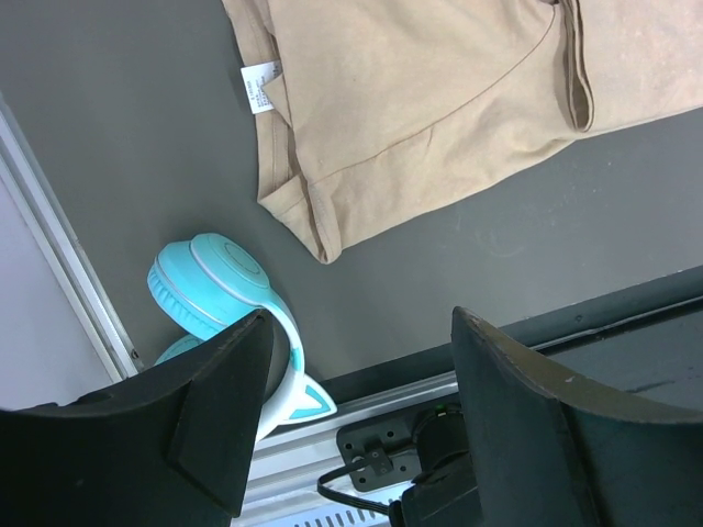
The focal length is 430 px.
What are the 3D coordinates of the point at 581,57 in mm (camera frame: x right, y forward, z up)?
(154, 292, 142)

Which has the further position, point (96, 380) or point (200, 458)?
point (96, 380)

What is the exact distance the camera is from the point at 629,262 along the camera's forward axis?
1.178 feet

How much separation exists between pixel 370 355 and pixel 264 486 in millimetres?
172

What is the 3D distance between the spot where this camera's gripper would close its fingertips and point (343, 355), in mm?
237

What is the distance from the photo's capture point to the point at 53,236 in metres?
0.351

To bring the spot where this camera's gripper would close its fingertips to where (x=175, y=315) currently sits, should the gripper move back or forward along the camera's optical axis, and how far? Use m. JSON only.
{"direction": "forward", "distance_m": 0.131}

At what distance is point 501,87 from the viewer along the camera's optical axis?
0.310m

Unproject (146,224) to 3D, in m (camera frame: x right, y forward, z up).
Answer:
(-0.169, 0.343, 0.032)

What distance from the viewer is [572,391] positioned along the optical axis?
0.256 ft

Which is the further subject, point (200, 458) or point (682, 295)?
point (682, 295)

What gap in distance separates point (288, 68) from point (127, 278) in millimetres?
214

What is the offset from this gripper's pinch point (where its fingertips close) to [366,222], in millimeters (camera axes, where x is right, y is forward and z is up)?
(6, 184, 52)

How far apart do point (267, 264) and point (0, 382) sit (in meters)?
0.220

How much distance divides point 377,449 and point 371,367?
8.1 cm

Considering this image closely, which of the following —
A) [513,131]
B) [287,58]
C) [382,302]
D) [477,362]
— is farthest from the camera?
[382,302]

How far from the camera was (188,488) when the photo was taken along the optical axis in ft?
0.267

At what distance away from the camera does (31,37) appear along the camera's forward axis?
305 millimetres

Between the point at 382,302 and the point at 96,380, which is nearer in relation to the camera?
the point at 382,302

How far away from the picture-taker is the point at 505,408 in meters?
0.094

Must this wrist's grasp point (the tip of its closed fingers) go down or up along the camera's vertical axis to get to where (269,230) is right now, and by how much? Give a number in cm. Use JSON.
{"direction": "up", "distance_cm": 4.7}

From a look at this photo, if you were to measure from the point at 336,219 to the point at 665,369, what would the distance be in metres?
0.326

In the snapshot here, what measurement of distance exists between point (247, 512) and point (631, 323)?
401 millimetres

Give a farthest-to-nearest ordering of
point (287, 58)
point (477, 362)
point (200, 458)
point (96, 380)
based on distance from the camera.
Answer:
point (96, 380)
point (287, 58)
point (477, 362)
point (200, 458)

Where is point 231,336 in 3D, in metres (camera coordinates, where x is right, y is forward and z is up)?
(-0.034, 0.116, -0.020)

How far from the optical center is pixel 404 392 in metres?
0.395

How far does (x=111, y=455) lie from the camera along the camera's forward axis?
5.7 centimetres
